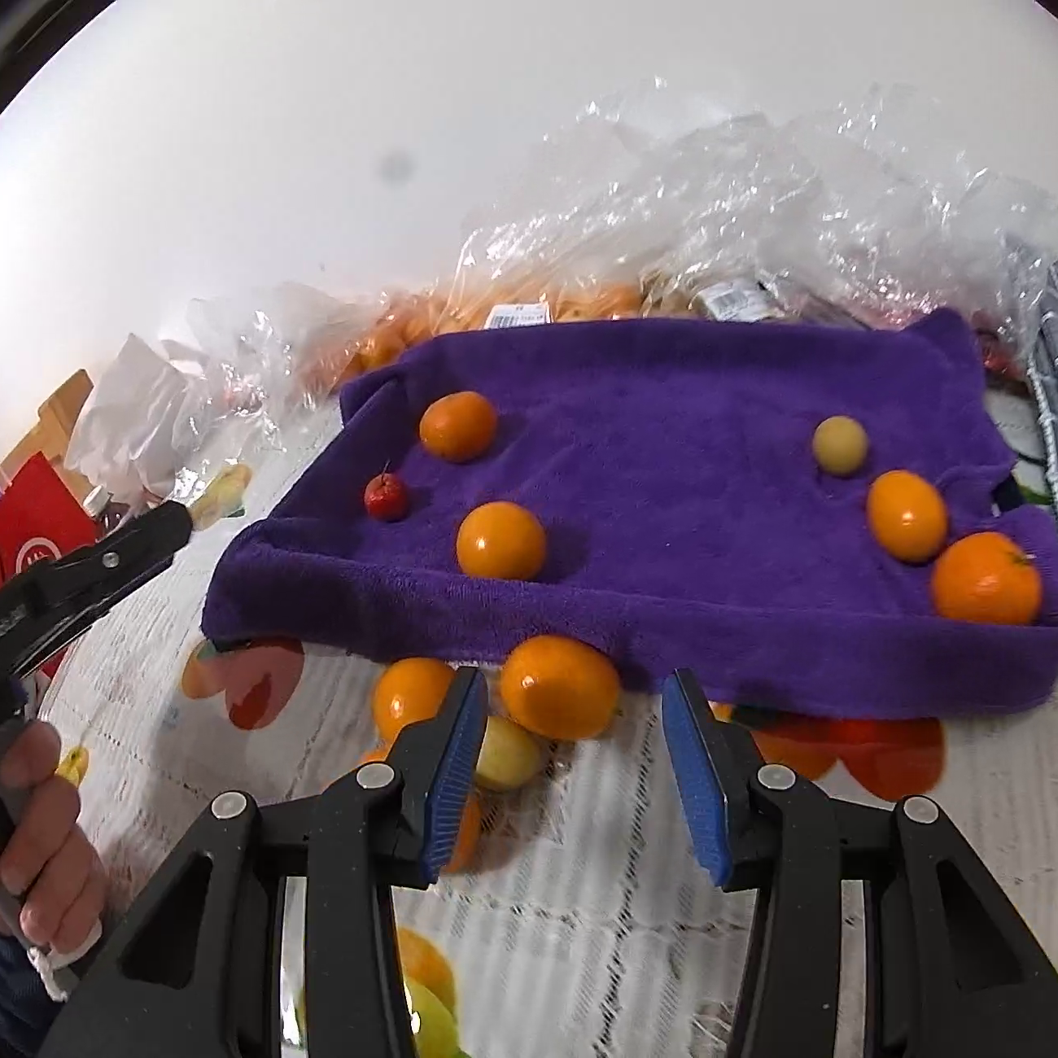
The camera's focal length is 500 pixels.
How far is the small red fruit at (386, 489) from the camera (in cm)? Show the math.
True size: about 2.5 cm
Edges: (386, 470), (386, 521)
Size in the image = 521 - 470 = 51 px
Distance = focal length * true size / size in the image = 500 * 2.5 / 51 = 24.5 cm
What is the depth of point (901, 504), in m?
0.16
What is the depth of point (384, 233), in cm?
39.2
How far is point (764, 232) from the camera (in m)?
0.28
